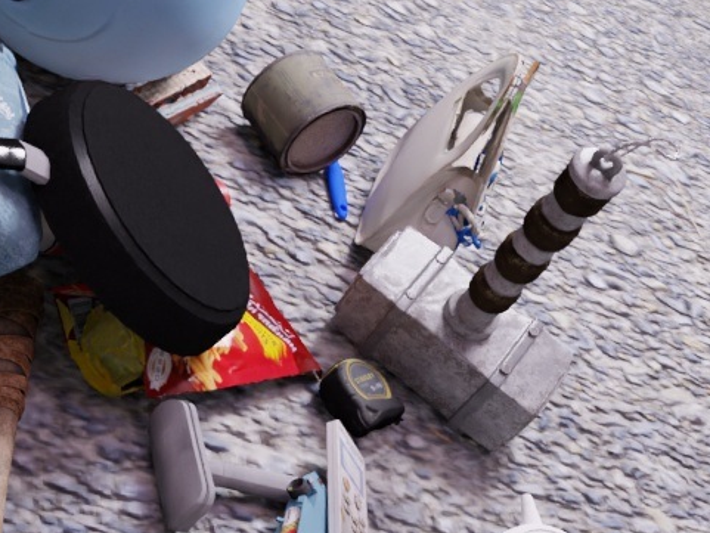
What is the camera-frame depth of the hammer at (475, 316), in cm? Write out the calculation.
Edge pixels: (635, 145), (426, 400)
Actual size across the line of sight ≈ 24.0 cm
Size in pixels = √((635 − 426)² + (400 − 145)²) = 330 px
Focal length ≈ 1350 px
Distance = focal length × actual size ÷ size in pixels = 1350 × 24.0 ÷ 330 = 98.2 cm
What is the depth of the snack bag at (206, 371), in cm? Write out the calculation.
Edge pixels: (66, 344), (295, 330)
Actual size across the line of sight ≈ 17.0 cm
Size in pixels = √((295 − 66)² + (344 − 330)²) = 229 px
Distance = focal length × actual size ÷ size in pixels = 1350 × 17.0 ÷ 229 = 100.2 cm
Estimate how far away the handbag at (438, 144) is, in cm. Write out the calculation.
Edge pixels: (513, 54), (447, 247)
Actual size across the line of sight ≈ 17.9 cm
Size in pixels = √((513 − 447)² + (247 − 54)²) = 204 px
Distance = focal length × actual size ÷ size in pixels = 1350 × 17.9 ÷ 204 = 118.5 cm
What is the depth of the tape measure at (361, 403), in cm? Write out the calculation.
Edge pixels: (335, 364), (381, 428)
Actual size across the line of sight ≈ 6.0 cm
Size in pixels = √((381 − 335)² + (428 − 364)²) = 79 px
Distance = focal length × actual size ÷ size in pixels = 1350 × 6.0 ÷ 79 = 102.5 cm
